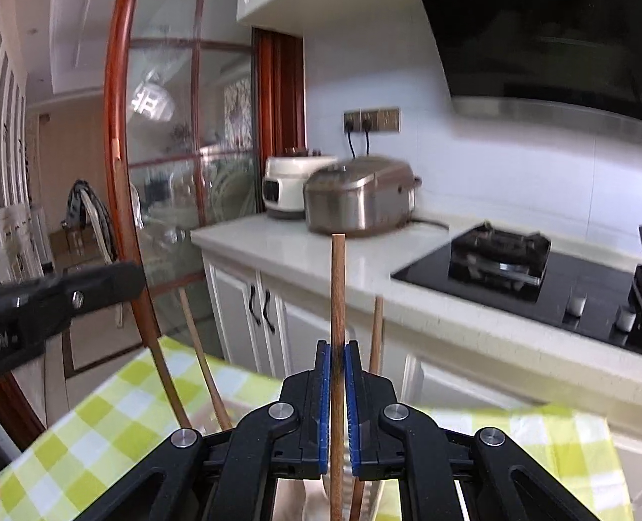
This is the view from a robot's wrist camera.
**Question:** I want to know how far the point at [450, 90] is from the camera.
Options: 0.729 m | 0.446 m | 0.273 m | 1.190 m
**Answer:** 0.729 m

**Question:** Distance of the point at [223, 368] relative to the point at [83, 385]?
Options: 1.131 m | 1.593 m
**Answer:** 1.593 m

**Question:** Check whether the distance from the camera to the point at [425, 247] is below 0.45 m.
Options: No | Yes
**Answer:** No

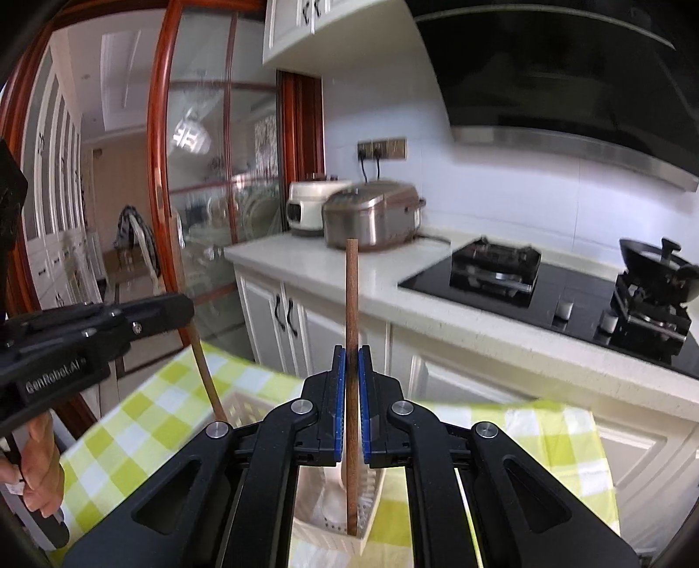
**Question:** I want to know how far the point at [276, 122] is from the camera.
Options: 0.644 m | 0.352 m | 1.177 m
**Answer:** 1.177 m

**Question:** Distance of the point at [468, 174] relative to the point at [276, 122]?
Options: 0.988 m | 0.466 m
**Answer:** 0.988 m

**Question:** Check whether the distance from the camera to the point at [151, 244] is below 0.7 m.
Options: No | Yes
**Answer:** No

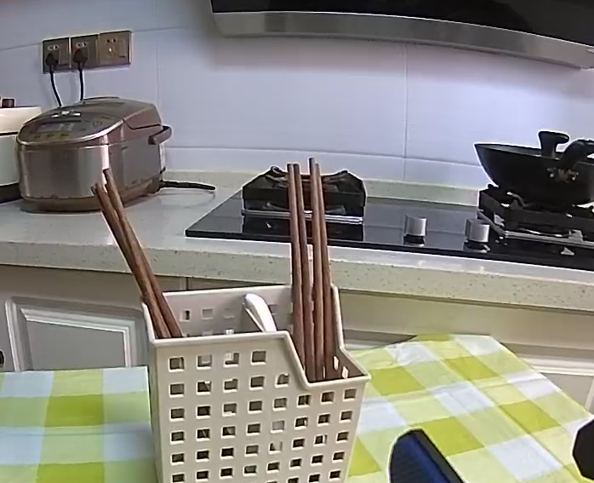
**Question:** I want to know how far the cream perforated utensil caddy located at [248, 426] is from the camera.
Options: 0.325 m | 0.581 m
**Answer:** 0.325 m

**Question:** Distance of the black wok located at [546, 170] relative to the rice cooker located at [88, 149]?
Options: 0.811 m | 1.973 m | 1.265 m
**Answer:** 0.811 m

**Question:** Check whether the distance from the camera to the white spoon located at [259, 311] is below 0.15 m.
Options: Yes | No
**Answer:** No

